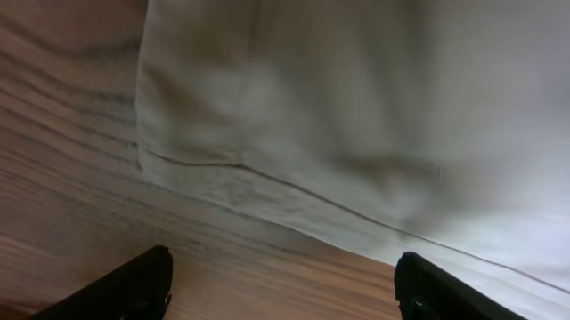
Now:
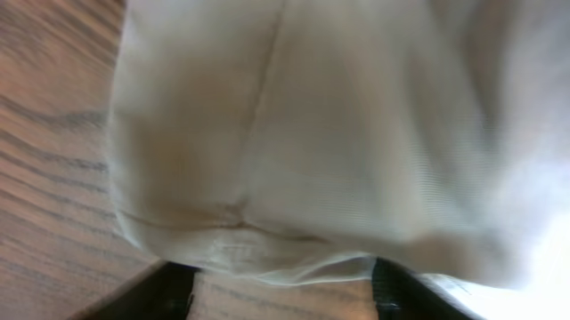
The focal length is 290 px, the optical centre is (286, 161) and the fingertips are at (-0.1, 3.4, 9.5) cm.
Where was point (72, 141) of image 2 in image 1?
[93, 74]
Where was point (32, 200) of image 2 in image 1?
[62, 131]
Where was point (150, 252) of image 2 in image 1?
[167, 184]
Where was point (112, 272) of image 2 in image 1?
[137, 199]
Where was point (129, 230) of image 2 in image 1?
[151, 165]
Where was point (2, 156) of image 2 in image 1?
[32, 89]
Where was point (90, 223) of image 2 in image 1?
[115, 153]
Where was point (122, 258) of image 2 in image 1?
[145, 186]
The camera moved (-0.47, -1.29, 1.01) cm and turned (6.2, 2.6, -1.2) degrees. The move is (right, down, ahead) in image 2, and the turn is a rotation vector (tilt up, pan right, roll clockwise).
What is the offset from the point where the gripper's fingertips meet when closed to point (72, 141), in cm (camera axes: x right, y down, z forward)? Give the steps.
In image 1: (93, 74)
Lens distortion: small
Without the rotation = (93, 74) rotated by (-6.2, -2.6, 1.2) degrees = (81, 101)
Shift in y = 101 − 141 = -40 px
Pixels from centre = 101 − 161 = -60 px
Depth = (focal length × move down − pixels from centre × move ahead) / shift = (290 × (-1.29) − (-60) × 1.01) / (-40) = (-374.1 − (-60.6)) / (-40) = -313.5 / (-40) = 7.8 cm
Right of the camera = (x − centre x) × depth / focal length = (72 − 286) × 7.8 / 290 = -5.8 cm
Down from the camera = (y − centre y) × depth / focal length = (141 − 161) × 7.8 / 290 = -0.5 cm
From the fingertips = (right, down, depth) − fingertips = (-5.8, -0.5, 7.8) − (-0.1, 3.4, 9.5) = (-5.7, -3.9, -1.7) cm
If I closed now, would that point be between the fingertips? no
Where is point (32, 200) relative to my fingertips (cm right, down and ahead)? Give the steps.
In image 1: (62, 131)
Lens distortion: small
Without the rotation = (62, 131) rotated by (-6.2, -2.6, 1.2) degrees = (42, 157)
Shift in y = 157 − 200 = -43 px
Pixels from centre = 157 − 161 = -4 px
Depth = (focal length × move down − pixels from centre × move ahead) / shift = (290 × (-1.29) − (-4) × 1.01) / (-43) = (-374.1 − (-4.04)) / (-43) = -370.06 / (-43) = 8.6 cm
Right of the camera = (x − centre x) × depth / focal length = (32 − 286) × 8.6 / 290 = -7.5 cm
Down from the camera = (y − centre y) × depth / focal length = (200 − 161) × 8.6 / 290 = 1.2 cm
From the fingertips = (right, down, depth) − fingertips = (-7.5, 1.2, 8.6) − (-0.1, 3.4, 9.5) = (-7.4, -2.2, -0.9) cm
If I closed now, would that point be between the fingertips? no
